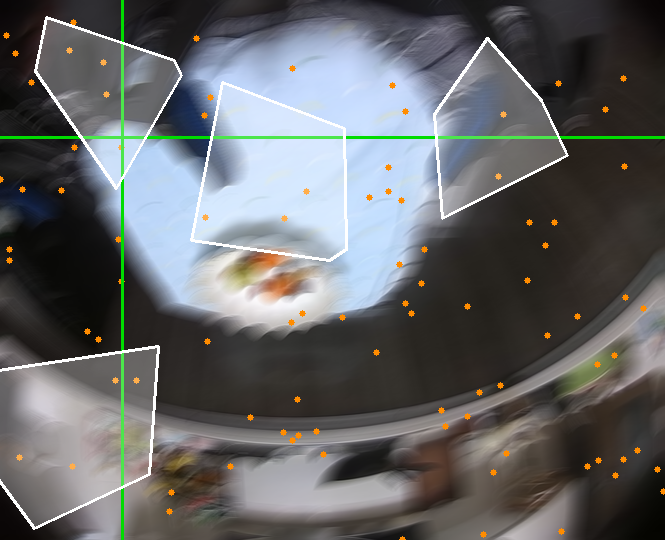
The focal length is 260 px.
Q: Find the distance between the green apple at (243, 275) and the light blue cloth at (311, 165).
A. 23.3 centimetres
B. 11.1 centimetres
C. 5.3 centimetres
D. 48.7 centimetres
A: A
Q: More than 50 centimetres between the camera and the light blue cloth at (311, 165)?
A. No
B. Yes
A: A
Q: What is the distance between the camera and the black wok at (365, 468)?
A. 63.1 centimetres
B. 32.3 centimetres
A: A
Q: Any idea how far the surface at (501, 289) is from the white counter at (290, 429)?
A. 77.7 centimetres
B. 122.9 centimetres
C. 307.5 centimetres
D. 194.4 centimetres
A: A
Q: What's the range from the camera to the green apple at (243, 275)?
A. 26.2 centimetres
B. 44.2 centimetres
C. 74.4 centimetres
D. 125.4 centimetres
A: B
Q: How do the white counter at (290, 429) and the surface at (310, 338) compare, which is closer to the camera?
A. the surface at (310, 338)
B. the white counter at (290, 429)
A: B
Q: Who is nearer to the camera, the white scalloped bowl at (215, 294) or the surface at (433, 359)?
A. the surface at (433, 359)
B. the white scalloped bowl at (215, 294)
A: B
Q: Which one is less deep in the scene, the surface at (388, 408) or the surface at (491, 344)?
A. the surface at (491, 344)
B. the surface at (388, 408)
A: B
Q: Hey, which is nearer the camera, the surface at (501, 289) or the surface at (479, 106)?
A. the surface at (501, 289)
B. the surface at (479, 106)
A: B
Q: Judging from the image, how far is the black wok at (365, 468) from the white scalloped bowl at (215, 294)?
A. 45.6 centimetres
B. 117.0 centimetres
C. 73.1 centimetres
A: C
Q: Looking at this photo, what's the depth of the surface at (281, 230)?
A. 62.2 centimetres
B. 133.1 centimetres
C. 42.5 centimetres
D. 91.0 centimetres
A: C
